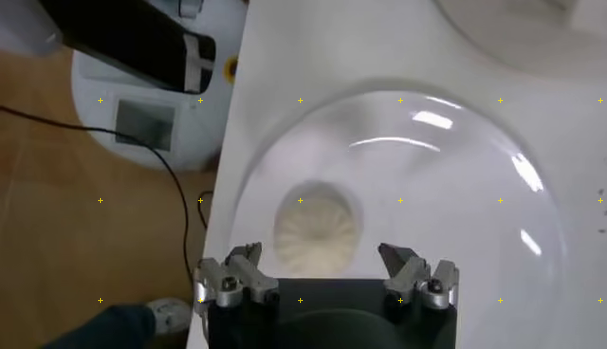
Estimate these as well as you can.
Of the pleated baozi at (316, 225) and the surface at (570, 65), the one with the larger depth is the surface at (570, 65).
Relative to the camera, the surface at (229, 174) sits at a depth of 0.34 m.
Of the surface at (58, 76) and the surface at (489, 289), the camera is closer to the surface at (489, 289).
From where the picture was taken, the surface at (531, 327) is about 0.31 m away.
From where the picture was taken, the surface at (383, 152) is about 0.32 m away.
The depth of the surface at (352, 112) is 0.31 m.
